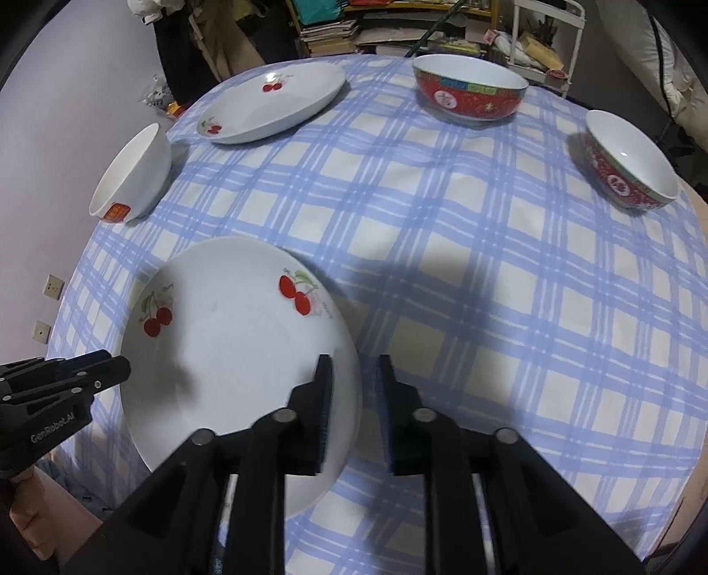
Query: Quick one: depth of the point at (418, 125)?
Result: 21.2 cm.
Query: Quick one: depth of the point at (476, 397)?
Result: 13.6 cm.
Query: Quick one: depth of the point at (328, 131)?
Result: 21.7 cm.
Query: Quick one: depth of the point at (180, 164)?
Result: 26.3 cm.
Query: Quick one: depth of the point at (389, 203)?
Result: 18.5 cm.
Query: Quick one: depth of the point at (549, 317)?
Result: 14.1 cm.
